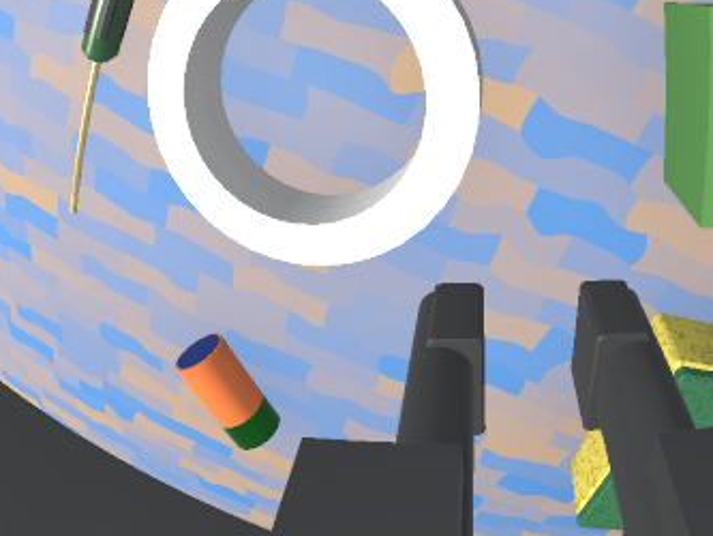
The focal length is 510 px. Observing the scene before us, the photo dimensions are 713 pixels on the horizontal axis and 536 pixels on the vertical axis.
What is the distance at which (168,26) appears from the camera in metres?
0.136

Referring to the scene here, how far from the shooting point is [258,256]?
19.9cm

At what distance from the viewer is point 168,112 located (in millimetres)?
151

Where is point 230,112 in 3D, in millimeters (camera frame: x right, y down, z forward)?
(-46, -53, 171)

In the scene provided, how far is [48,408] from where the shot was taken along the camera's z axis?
0.324 meters

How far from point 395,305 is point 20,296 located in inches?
9.16

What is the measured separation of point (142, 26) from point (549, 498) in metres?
0.286

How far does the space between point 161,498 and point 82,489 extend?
0.309ft

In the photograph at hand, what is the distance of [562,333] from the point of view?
182 mm

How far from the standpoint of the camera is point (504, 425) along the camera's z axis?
0.704ft

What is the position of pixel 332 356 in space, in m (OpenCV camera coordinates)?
(-0.011, 0.038, 0.216)

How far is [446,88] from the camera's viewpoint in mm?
125

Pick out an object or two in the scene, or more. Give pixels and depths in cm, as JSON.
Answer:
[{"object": "battery", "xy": [228, 391], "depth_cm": 21.4}]

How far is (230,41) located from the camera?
158 mm
